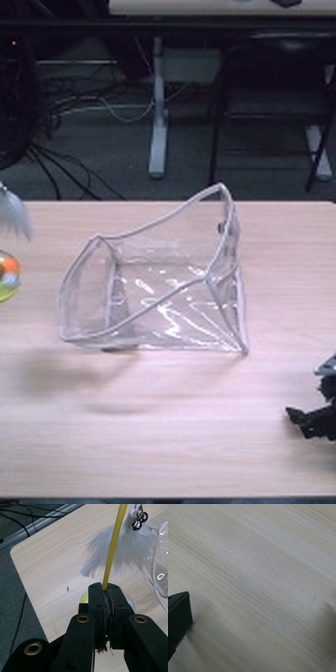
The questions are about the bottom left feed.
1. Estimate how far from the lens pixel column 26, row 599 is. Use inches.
45.1 inches.
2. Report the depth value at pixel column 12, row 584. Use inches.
47.2 inches.
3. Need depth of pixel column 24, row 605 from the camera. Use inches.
44.8 inches.
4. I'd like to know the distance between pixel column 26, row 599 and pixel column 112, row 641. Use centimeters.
115.2 centimeters.
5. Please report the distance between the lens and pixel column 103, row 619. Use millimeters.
88 millimeters.
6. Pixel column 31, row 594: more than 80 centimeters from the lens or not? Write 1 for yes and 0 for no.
0
